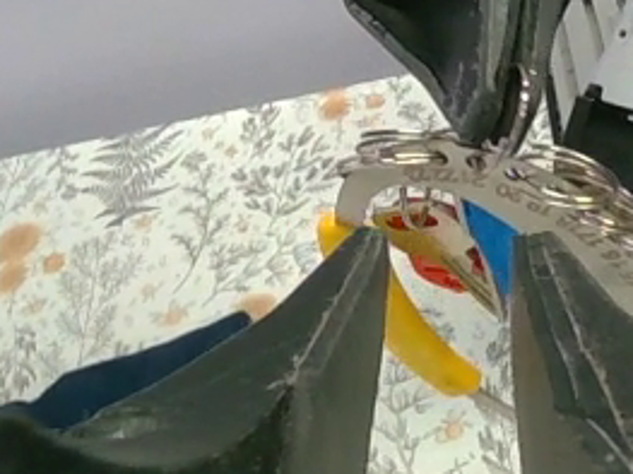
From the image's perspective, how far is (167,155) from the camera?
2.913 ft

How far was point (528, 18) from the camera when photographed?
0.598 ft

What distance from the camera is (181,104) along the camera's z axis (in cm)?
96.4

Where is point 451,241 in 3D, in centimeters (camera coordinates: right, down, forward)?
(2.7, 0.1, 18.8)

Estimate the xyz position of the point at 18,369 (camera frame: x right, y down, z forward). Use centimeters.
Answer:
(-22.4, 9.8, 77.3)

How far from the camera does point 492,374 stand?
0.623 metres

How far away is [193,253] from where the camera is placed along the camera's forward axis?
790mm

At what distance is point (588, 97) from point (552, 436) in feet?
1.608

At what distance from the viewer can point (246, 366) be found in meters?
0.092

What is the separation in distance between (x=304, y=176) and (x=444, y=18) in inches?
23.83

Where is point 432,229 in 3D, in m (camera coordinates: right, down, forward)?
(0.023, -0.002, 0.187)

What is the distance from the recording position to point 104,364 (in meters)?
0.679

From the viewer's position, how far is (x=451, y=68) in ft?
0.622

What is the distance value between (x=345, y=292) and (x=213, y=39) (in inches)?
32.12

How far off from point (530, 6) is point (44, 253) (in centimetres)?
72.4

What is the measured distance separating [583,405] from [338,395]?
0.086ft

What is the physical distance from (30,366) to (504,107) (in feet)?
2.150

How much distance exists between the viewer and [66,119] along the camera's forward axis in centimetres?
98.8
